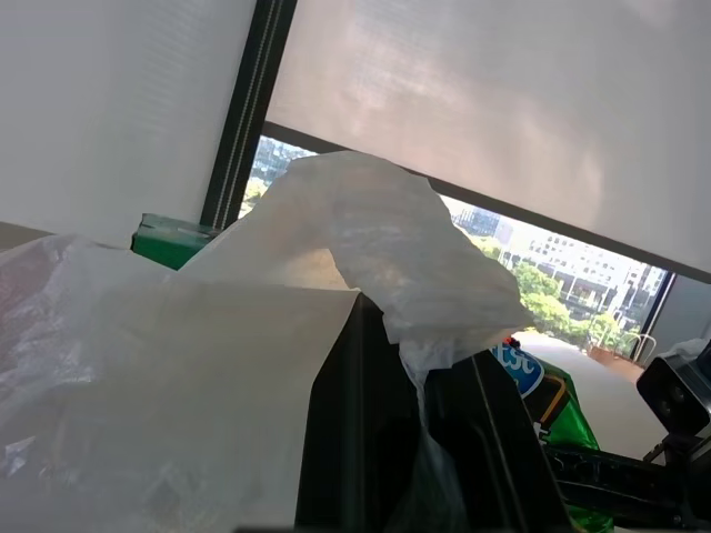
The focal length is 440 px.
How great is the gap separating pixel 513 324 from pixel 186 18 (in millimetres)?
739

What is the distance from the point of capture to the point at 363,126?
80.9 cm

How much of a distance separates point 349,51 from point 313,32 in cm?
6.9

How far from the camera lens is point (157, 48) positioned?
2.065 ft

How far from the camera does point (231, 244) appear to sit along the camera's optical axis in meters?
0.123

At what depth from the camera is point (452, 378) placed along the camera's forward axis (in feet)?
0.210

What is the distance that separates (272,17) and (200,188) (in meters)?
0.300

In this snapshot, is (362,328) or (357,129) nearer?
(362,328)

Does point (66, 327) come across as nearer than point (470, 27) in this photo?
Yes

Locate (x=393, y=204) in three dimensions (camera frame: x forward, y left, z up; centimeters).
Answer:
(9.0, -0.8, 1.3)

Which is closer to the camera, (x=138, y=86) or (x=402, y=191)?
(x=402, y=191)

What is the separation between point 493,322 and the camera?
0.065 m

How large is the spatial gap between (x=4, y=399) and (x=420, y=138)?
0.815m

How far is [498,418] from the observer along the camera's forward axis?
0.200 ft

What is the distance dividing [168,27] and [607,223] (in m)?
0.987

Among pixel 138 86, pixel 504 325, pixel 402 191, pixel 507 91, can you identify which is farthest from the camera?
pixel 507 91

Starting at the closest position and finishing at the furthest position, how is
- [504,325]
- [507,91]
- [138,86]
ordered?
[504,325] → [138,86] → [507,91]

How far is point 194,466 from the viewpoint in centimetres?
10.5

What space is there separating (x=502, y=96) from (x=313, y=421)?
936 mm

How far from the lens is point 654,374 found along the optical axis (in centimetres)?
21.2

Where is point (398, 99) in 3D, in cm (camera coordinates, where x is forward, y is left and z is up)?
(81.2, -8.0, 31.7)

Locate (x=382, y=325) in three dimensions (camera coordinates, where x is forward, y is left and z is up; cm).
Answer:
(6.9, -0.4, -0.9)

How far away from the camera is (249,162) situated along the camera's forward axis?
2.370ft
